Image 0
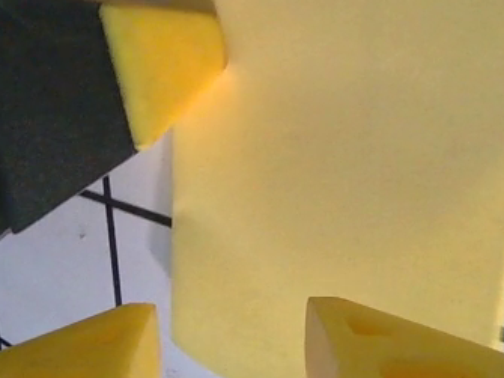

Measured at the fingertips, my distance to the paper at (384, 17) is 7.7 cm.
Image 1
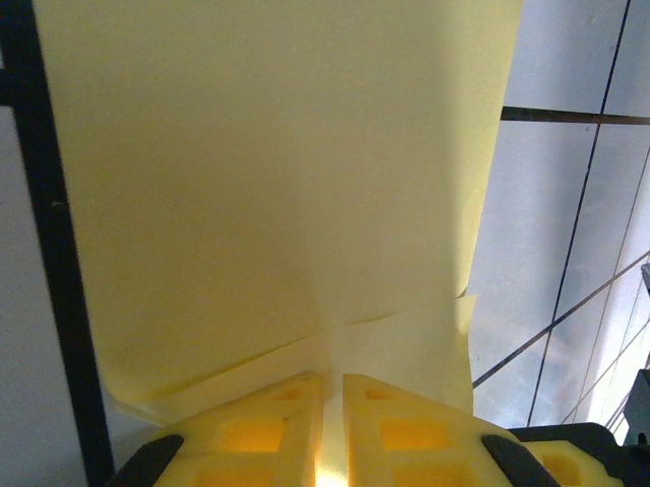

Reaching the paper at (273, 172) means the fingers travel 1.0 cm to the left, 5.2 cm up and 0.1 cm forward.
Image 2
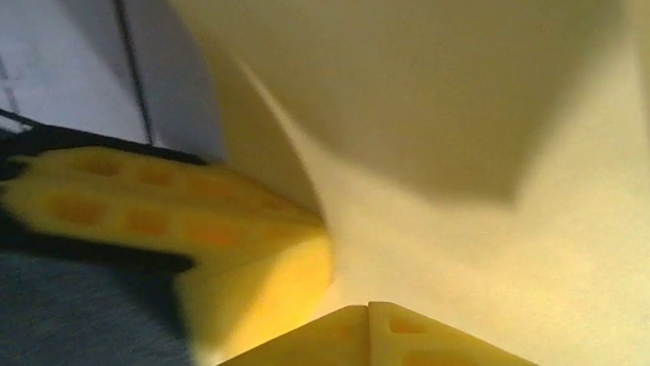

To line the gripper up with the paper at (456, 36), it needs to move 1.4 cm to the right.
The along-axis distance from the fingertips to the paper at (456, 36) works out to 0.9 cm.
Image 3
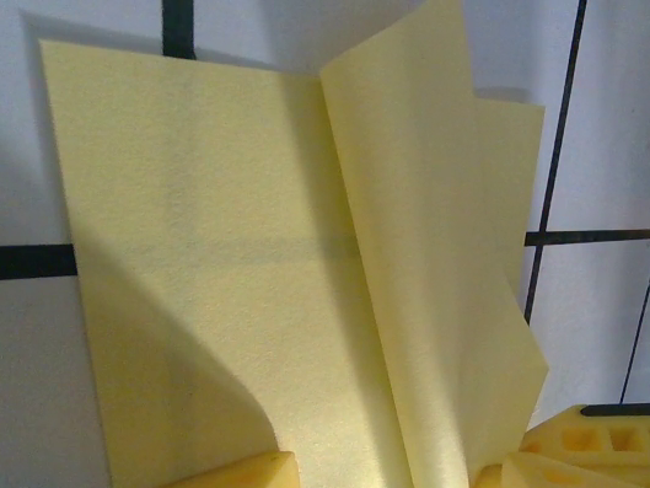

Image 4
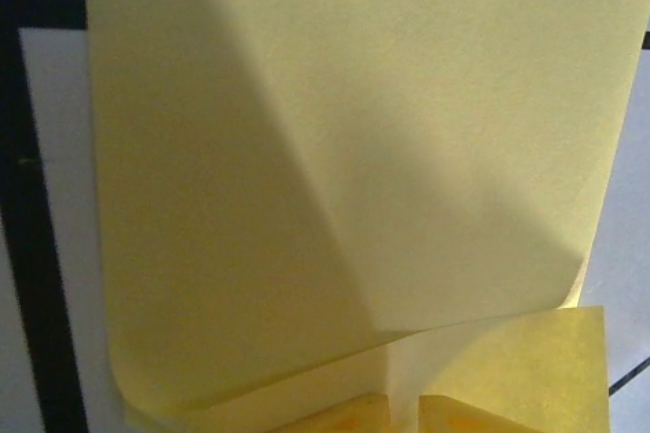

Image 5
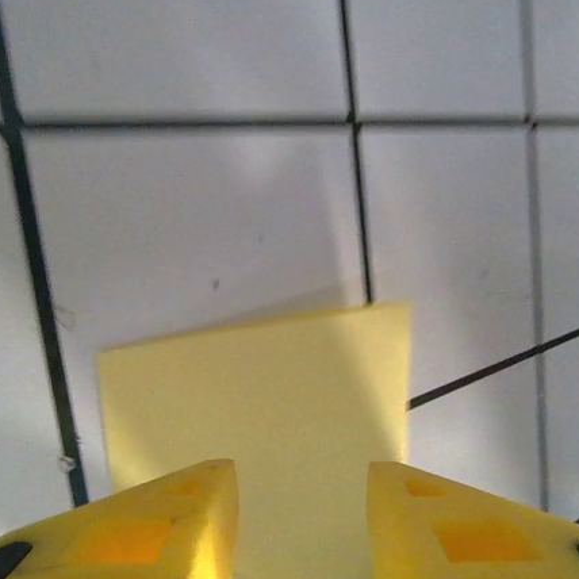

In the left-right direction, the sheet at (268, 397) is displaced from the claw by 0.9 cm to the left.
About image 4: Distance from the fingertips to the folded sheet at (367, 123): 5.1 cm.
